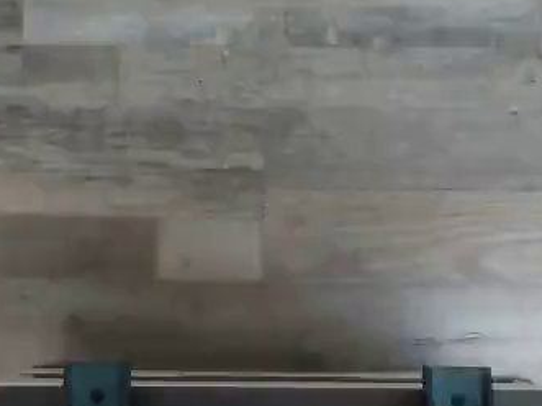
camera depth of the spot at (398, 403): 669 mm
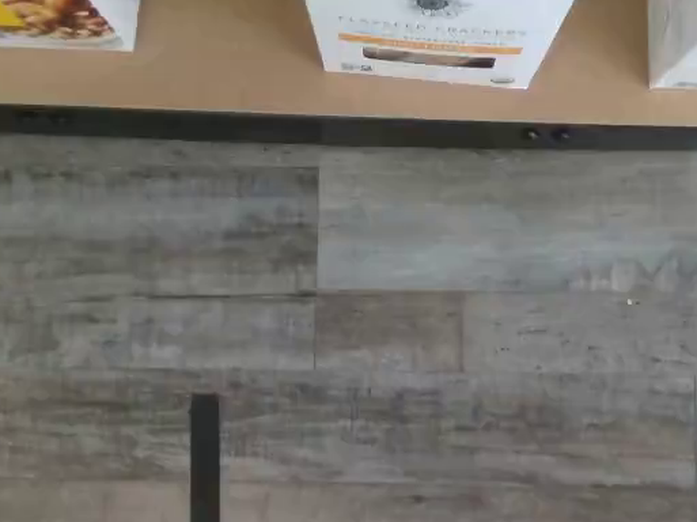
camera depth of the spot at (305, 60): 486 mm
